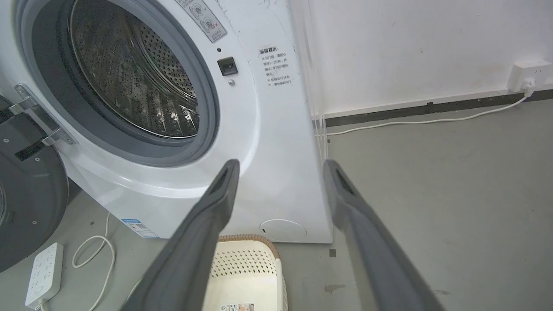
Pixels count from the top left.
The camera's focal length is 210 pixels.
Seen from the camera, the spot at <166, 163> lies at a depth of 44.1 cm.
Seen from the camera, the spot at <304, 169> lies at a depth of 35.8 cm.
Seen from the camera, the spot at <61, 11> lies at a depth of 31.5 cm.
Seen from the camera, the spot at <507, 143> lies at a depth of 61.6 cm.
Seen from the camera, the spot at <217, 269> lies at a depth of 52.8 cm.
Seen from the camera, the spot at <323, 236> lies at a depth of 50.2 cm.
